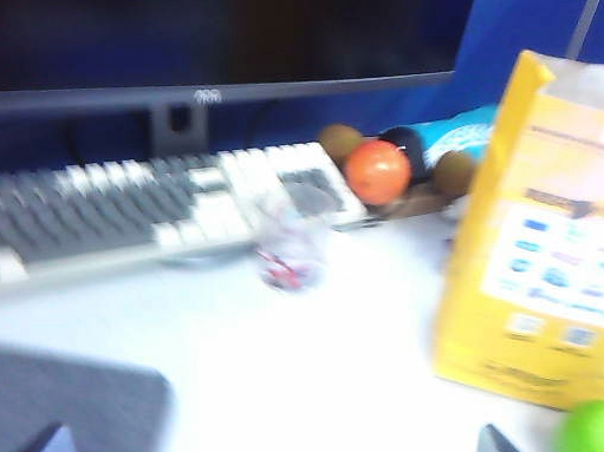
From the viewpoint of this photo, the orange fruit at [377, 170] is 63.3 centimetres away.
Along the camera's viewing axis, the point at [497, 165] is 39.1 centimetres out.
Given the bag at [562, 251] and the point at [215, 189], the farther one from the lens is the point at [215, 189].
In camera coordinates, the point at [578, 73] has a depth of 37.1 centimetres.
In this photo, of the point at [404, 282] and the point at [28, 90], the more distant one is the point at [404, 282].
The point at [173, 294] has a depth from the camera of 54.6 centimetres.
